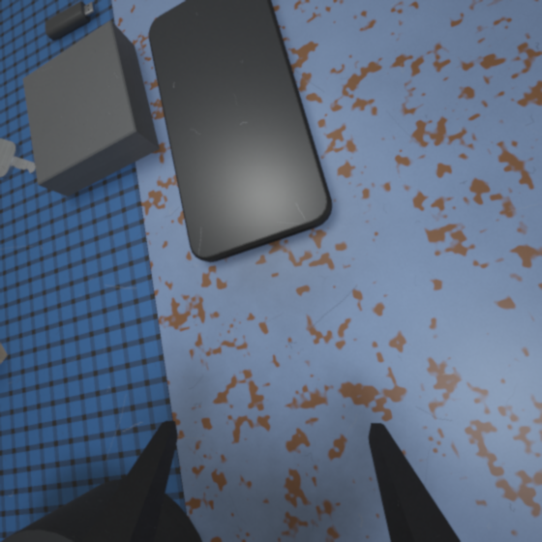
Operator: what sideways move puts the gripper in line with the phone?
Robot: 20 millimetres to the left
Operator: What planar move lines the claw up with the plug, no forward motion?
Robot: 141 millimetres to the left; 139 millimetres up
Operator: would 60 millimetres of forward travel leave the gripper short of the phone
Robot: yes
